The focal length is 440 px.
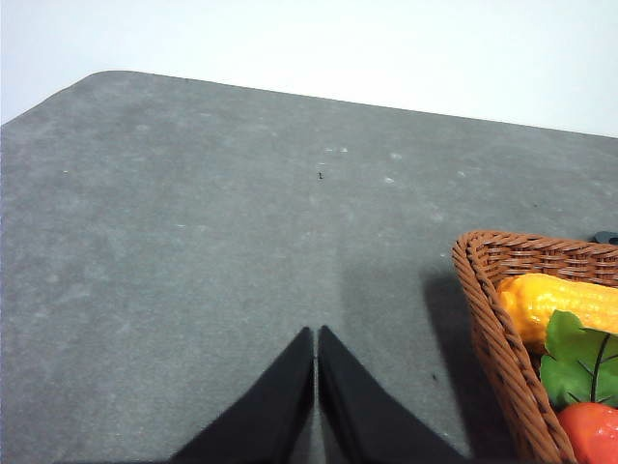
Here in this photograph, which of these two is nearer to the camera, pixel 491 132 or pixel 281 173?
pixel 281 173

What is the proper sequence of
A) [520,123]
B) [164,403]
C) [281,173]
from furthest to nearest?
[520,123] → [281,173] → [164,403]

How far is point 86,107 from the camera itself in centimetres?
55.0

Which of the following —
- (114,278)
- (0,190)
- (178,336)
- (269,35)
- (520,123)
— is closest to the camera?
(178,336)

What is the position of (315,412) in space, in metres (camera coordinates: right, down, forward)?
(-0.002, 0.046, 0.112)

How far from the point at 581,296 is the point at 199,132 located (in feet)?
1.429

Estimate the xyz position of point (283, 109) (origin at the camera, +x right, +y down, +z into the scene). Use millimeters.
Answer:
(-56, -181, 653)

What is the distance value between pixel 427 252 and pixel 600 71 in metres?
0.550

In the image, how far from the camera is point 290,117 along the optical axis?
628 mm

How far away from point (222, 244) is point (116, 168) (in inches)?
6.28

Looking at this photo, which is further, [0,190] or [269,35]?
[269,35]

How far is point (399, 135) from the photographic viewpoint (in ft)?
2.054

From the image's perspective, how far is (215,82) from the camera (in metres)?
0.716

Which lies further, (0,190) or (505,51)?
(505,51)

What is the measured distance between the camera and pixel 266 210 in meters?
0.408

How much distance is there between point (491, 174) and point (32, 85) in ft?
2.353

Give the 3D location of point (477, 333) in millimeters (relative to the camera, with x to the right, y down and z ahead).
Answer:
(95, 62, 268)

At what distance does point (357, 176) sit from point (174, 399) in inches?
12.78

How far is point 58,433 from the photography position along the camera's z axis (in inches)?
8.32

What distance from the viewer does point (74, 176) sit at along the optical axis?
16.05 inches

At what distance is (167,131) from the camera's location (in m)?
0.522

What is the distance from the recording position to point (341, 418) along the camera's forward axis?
0.081 meters

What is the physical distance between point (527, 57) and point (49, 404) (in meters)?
0.751
